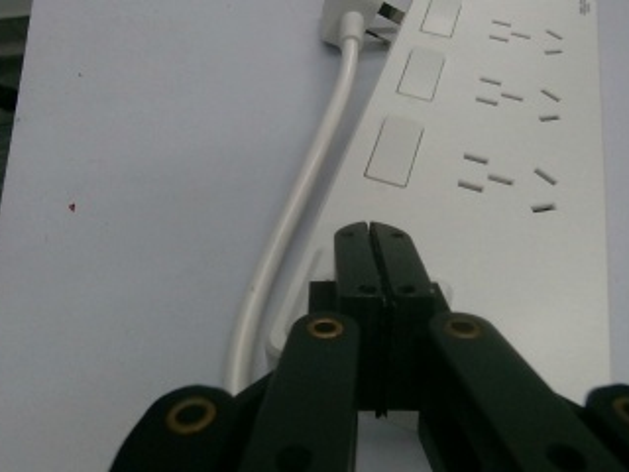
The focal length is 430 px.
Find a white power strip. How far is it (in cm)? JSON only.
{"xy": [470, 170], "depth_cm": 14.1}
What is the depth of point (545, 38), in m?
0.186
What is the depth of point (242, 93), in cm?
19.3
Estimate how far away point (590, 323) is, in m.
0.113
